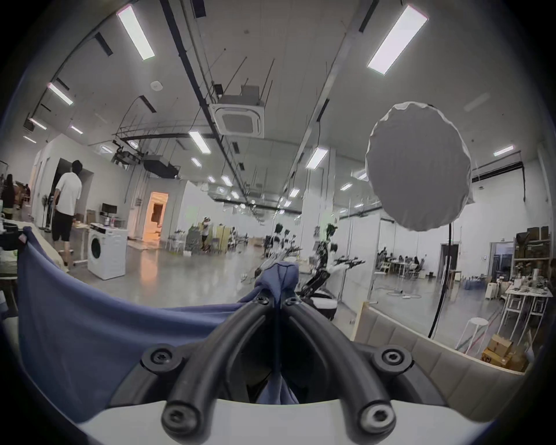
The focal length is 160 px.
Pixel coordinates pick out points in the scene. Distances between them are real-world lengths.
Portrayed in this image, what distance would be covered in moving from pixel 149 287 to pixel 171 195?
18.380 ft

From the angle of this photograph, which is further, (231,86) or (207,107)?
(231,86)

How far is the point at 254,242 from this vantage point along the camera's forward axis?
799.7cm

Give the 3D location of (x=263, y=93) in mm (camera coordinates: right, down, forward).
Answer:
(-454, -3940, 4007)

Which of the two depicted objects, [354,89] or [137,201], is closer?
[354,89]

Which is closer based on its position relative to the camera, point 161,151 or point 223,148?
point 223,148

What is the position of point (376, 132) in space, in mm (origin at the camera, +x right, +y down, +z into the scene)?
(707, -645, 930)

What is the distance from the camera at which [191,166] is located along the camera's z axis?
24.363 feet

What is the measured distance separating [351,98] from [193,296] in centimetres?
612.0

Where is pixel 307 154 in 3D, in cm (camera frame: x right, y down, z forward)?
(133.7, -306.1, 695.2)

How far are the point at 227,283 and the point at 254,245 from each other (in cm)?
442.2

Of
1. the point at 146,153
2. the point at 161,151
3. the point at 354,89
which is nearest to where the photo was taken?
the point at 354,89

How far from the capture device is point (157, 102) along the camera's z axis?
3.993 m

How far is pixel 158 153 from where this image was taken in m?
6.204

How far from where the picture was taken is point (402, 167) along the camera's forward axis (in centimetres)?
83.3

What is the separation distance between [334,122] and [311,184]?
261.0 centimetres

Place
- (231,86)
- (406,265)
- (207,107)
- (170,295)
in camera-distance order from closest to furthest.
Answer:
(170,295), (207,107), (231,86), (406,265)

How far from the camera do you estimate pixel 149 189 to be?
627.1 centimetres

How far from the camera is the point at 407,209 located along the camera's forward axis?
902mm

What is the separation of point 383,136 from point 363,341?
1.356 meters

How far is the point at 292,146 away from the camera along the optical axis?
6.745 metres

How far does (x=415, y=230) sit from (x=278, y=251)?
3.334m

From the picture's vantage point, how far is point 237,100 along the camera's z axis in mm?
2459
